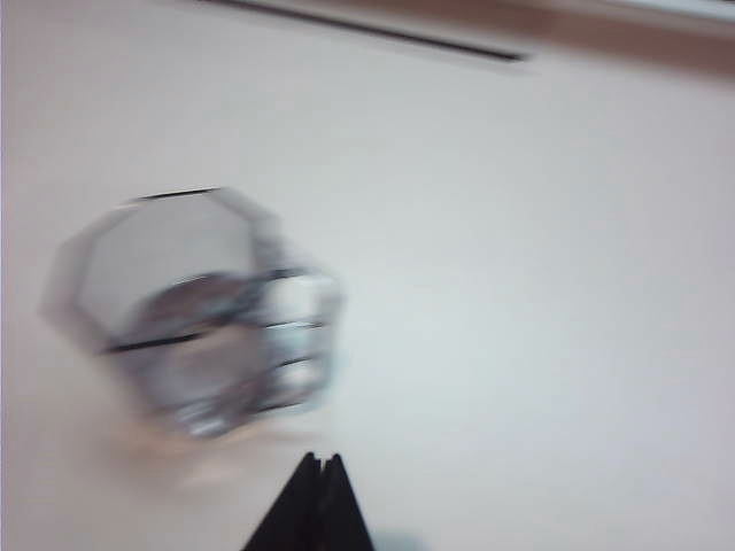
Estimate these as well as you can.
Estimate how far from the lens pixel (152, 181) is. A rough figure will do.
384 mm
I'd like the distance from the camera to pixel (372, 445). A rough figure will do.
264 mm
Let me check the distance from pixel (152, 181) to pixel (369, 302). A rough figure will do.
192 mm
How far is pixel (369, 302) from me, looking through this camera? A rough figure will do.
319 mm
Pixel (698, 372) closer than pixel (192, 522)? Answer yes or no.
No
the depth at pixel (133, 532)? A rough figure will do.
237 mm
